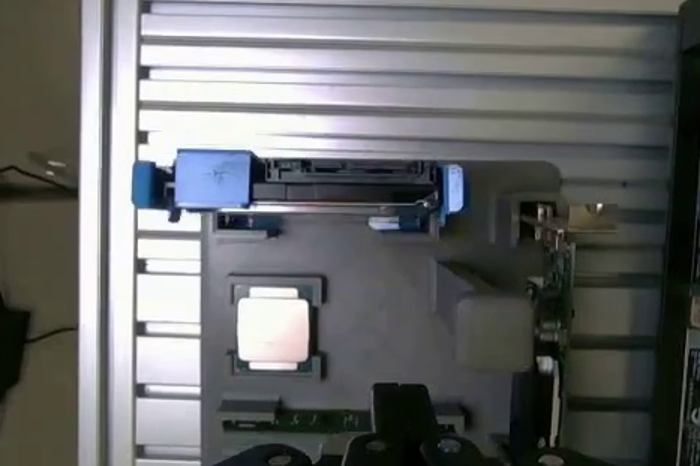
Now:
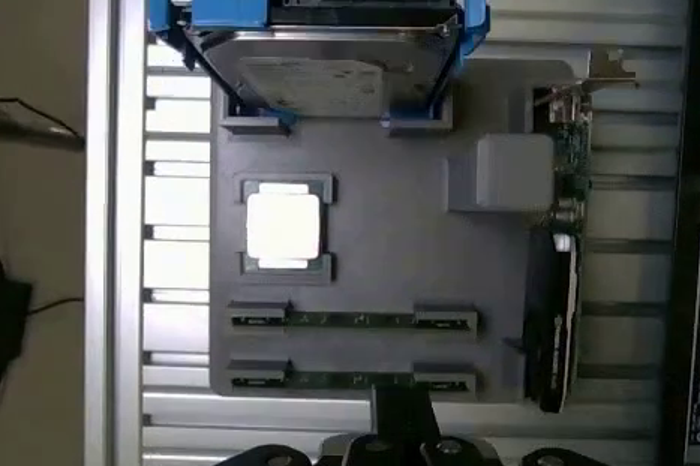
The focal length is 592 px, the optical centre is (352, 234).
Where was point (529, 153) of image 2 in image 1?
[507, 318]
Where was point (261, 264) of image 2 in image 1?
[252, 366]
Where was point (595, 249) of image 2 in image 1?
[581, 345]
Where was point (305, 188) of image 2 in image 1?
[294, 292]
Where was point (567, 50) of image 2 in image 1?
[554, 147]
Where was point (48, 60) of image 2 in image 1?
[46, 89]
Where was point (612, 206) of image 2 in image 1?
[598, 303]
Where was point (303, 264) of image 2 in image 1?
[293, 366]
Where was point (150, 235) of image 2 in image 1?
[143, 331]
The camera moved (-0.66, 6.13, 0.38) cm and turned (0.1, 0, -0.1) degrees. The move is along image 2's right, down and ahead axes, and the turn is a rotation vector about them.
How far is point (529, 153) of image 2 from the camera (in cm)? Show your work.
In image 1: (507, 318)
Lens distortion: small
Corrected for the turn = (507, 318) rotated by (-0.1, 0, 0.1) degrees = (507, 319)
Disparity in y = 319 - 153 = 166 px
Pixels from centre = 319 - 234 = 85 px
Depth = (focal length * move down - pixels from centre * move ahead) / disparity = (592 * 6.13 - 85 * 0.38) / 166 = (3628.96 - 32.3) / 166 = 3596.66 / 166 = 21.7 cm
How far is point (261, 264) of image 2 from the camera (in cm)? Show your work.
In image 1: (252, 366)
Lens distortion: small
Corrected for the turn = (252, 366) rotated by (-0.1, 0, 0.1) degrees = (252, 367)
Disparity in y = 367 - 264 = 103 px
Pixels from centre = 367 - 234 = 133 px
Depth = (focal length * move down - pixels from centre * move ahead) / disparity = (592 * 6.13 - 133 * 0.38) / 103 = (3628.96 - 50.54) / 103 = 3578.42 / 103 = 34.7 cm
